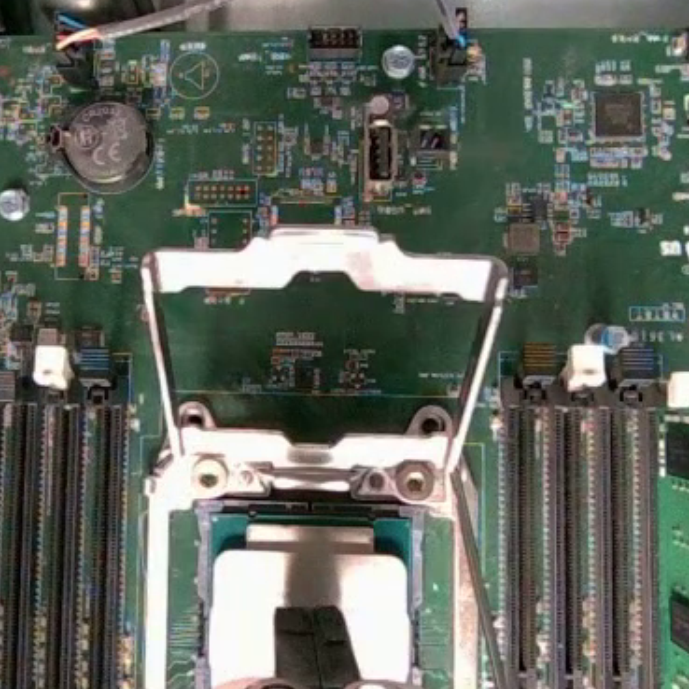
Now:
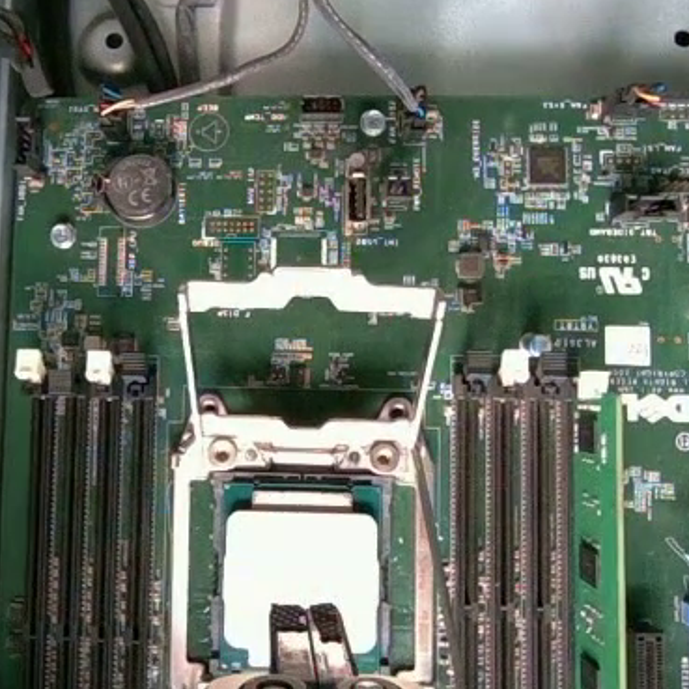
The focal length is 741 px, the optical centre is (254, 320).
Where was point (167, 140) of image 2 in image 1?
[142, 86]
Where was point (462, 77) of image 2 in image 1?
[506, 10]
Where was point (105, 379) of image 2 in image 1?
[59, 383]
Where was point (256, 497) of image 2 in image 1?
[252, 532]
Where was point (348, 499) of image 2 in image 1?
[368, 535]
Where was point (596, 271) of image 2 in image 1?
[682, 246]
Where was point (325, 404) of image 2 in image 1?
[340, 414]
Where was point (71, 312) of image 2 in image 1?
[23, 299]
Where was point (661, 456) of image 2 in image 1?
out of view
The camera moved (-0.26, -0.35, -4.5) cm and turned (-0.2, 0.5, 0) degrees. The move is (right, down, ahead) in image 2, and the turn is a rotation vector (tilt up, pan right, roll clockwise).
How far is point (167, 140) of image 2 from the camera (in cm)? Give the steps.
Same point in image 1: (142, 86)
Lens distortion: small
With the camera's turn undone = (142, 86) rotated by (0.2, -0.5, 0) degrees = (135, 83)
Shift in y = 83 - 140 = -57 px
Pixels from centre = 83 - 320 = -237 px
Depth = (focal length * move down - pixels from centre * move ahead) / shift = (741 * (-0.35) - (-237) * (-4.5)) / (-57) = (-259.35 - 1066.5) / (-57) = -1325.85 / (-57) = 23.3 cm
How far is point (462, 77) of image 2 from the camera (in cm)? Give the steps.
Same point in image 1: (506, 10)
Lens distortion: small
With the camera's turn undone = (506, 10) rotated by (0.2, -0.5, 0) degrees = (499, 8)
Shift in y = 8 - 77 = -69 px
Pixels from centre = 8 - 320 = -312 px
Depth = (focal length * move down - pixels from centre * move ahead) / shift = (741 * (-0.35) - (-312) * (-4.5)) / (-69) = (-259.35 - 1404) / (-69) = -1663.35 / (-69) = 24.1 cm
